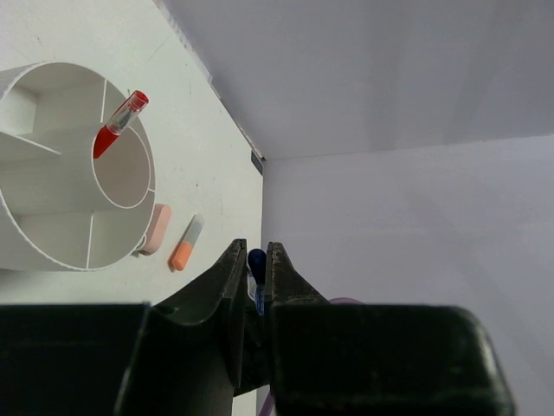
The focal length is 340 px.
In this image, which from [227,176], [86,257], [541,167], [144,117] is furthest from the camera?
[541,167]

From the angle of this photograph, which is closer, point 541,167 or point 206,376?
point 206,376

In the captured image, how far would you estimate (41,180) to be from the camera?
0.23 meters

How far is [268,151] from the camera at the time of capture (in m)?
1.03

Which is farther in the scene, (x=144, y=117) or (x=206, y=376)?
(x=144, y=117)

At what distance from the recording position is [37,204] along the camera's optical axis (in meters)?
0.24

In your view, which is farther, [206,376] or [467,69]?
[467,69]

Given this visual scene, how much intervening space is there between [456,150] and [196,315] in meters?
1.04

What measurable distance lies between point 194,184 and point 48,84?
13.40 inches

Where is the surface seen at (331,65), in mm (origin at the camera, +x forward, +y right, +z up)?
(673, 122, 290)

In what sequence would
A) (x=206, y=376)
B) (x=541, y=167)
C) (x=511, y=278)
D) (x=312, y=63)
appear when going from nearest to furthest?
(x=206, y=376) → (x=312, y=63) → (x=511, y=278) → (x=541, y=167)

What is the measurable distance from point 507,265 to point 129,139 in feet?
3.00

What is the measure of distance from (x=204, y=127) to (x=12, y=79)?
1.498 feet

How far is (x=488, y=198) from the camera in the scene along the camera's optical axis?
886mm

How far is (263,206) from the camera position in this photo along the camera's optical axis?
1.04 metres

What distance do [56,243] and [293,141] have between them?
0.79 m

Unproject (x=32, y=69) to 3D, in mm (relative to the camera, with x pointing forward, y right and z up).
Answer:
(218, -155, 92)

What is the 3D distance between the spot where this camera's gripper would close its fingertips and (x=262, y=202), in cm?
90.1

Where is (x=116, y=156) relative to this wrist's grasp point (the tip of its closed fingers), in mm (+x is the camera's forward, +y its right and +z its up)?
(110, -113, 59)

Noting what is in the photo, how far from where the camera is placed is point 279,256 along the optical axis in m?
0.12

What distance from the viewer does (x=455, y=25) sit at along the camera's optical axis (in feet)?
1.89

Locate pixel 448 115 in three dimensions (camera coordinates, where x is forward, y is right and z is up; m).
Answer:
(0.825, 0.437, 0.234)

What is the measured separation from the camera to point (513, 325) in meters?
0.78

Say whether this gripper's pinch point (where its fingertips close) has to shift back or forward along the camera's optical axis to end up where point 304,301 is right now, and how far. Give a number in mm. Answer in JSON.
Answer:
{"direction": "back", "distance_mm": 68}

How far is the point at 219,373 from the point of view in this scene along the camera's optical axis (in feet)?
0.21

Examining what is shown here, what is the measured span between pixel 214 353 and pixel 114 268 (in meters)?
0.37

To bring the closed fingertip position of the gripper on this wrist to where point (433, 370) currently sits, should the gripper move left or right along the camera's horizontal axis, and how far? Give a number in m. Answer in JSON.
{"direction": "right", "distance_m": 0.020}
